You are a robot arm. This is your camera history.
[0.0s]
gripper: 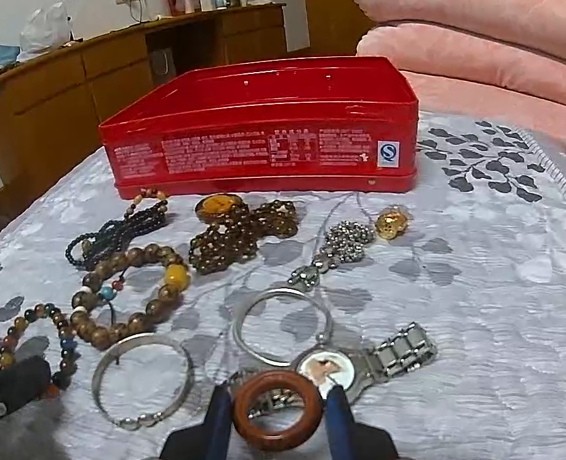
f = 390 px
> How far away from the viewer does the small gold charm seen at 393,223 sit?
The estimated depth of the small gold charm seen at 393,223 from the camera is 23.3 cm.
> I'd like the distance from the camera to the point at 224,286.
The distance between the lens and the point at 224,286 is 20.4 cm.
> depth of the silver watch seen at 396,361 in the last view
Along the camera's viewing axis, the silver watch seen at 396,361 in the last view is 14.8 cm out.
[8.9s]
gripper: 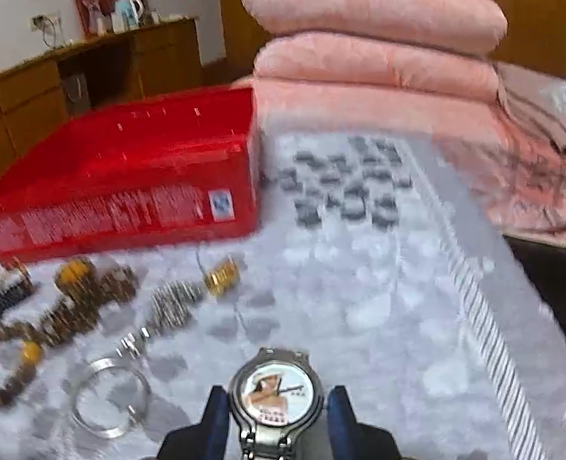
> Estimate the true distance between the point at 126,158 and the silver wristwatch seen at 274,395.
The actual distance between the point at 126,158 and the silver wristwatch seen at 274,395 is close to 42.7 cm.
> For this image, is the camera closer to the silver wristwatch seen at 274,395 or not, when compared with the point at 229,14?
yes
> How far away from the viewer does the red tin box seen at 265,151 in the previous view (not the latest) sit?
The red tin box seen at 265,151 in the previous view (not the latest) lies at roughly 27.3 cm from the camera.
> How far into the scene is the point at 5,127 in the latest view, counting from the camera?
The z-distance from the camera to the point at 5,127 in the latest view is 132.6 cm.
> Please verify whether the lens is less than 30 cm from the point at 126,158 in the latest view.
no
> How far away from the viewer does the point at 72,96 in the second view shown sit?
The depth at the point at 72,96 in the second view shown is 171.3 cm.
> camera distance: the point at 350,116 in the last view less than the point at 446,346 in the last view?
no
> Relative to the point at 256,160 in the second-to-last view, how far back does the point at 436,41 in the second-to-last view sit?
Relative to the camera, the point at 436,41 in the second-to-last view is deeper than the point at 256,160 in the second-to-last view by 53.9 cm.
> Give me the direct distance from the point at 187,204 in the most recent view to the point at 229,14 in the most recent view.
The distance from the point at 187,204 in the most recent view to the point at 229,14 in the most recent view is 406.0 cm.
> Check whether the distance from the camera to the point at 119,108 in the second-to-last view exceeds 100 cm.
yes
